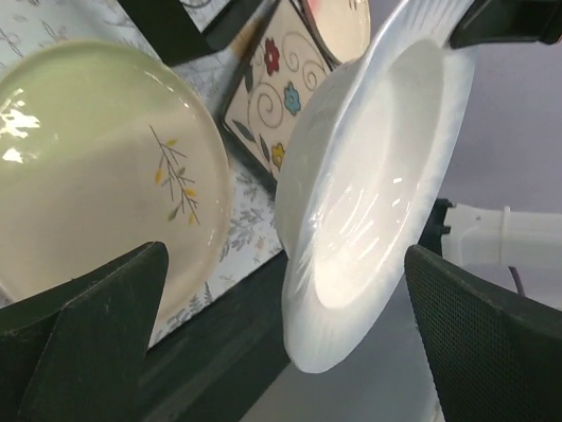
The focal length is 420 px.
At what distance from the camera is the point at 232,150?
16.41 inches

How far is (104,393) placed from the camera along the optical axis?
10.1 cm

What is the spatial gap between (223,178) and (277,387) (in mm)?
240

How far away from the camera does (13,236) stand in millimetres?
247

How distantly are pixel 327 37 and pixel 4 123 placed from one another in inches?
17.56

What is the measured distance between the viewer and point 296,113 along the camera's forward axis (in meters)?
0.50

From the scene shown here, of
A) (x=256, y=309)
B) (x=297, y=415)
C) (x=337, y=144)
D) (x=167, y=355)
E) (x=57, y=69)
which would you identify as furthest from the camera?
(x=297, y=415)

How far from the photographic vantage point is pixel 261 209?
1.477 ft

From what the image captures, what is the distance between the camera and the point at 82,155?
0.930 ft

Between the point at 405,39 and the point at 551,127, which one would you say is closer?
the point at 405,39

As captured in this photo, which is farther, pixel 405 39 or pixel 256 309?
pixel 256 309

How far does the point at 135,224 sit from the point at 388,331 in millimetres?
535

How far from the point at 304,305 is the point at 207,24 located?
0.30 m

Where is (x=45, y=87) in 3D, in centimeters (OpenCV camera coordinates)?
(-15.1, -7.9, 26.3)

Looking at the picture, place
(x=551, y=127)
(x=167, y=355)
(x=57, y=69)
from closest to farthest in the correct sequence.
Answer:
(x=57, y=69)
(x=167, y=355)
(x=551, y=127)

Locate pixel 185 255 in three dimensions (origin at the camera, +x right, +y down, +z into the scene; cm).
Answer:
(-8.0, 3.7, 35.1)

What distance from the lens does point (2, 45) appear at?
0.25 metres

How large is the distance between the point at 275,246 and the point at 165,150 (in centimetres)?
17.9

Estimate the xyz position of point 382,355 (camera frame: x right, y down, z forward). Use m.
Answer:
(0.168, 0.240, 0.691)

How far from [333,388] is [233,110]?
388 millimetres

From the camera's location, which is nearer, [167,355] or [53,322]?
[53,322]

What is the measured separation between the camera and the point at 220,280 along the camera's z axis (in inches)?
15.53

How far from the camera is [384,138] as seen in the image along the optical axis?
0.827ft
